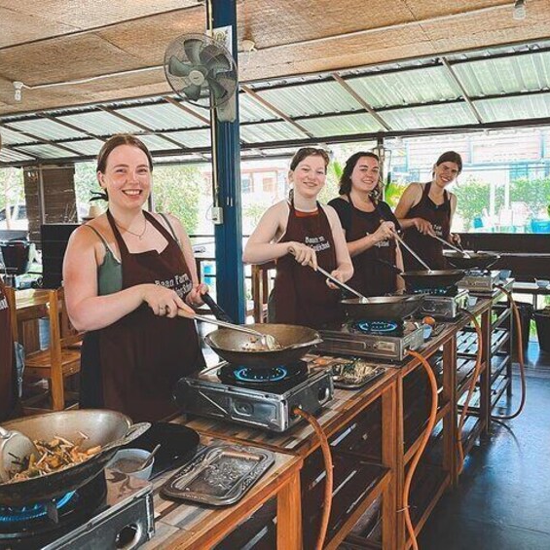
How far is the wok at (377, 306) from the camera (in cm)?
211.1
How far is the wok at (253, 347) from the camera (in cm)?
162.0
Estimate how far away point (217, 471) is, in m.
1.193
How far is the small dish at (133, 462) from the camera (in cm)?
119.5
